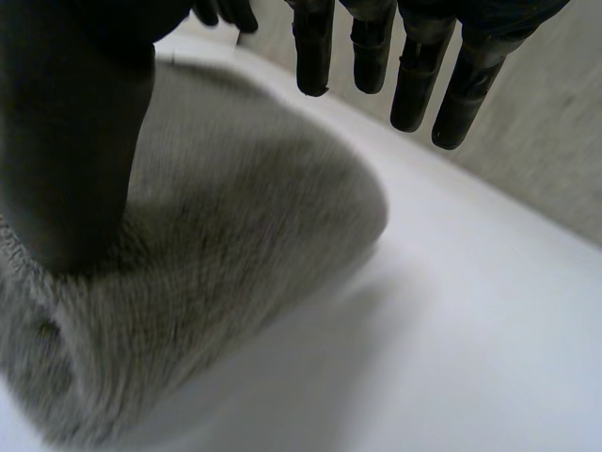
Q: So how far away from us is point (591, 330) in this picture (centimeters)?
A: 30.8
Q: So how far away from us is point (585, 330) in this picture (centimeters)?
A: 30.5
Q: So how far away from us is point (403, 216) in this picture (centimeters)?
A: 35.8
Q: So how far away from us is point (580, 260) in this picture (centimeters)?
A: 44.4
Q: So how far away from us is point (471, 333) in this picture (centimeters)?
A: 25.5
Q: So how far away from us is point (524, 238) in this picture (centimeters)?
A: 43.9
